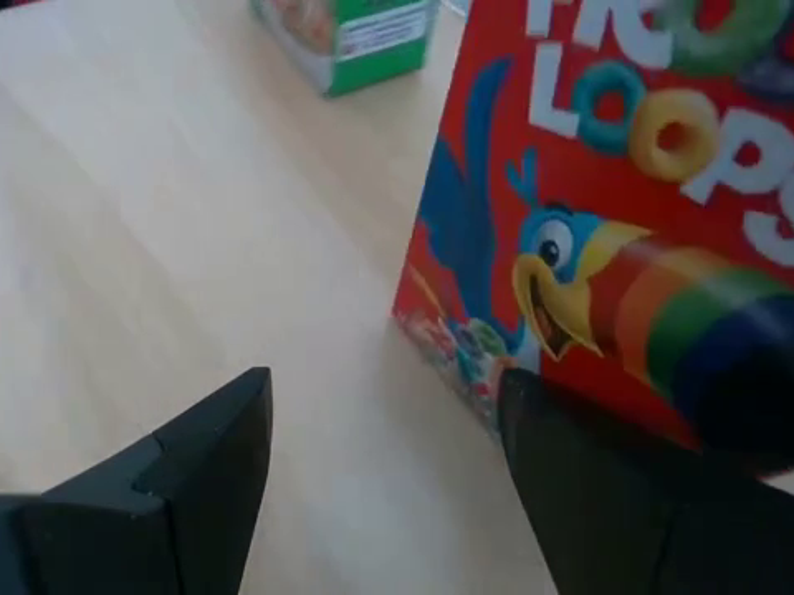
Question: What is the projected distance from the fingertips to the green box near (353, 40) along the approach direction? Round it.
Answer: Around 10 cm to go.

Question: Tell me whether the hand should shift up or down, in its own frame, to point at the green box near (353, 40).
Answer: The gripper should go up.

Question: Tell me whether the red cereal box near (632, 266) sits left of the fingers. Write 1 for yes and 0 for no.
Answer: 0

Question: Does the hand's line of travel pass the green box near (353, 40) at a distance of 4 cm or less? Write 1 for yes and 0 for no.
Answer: 0

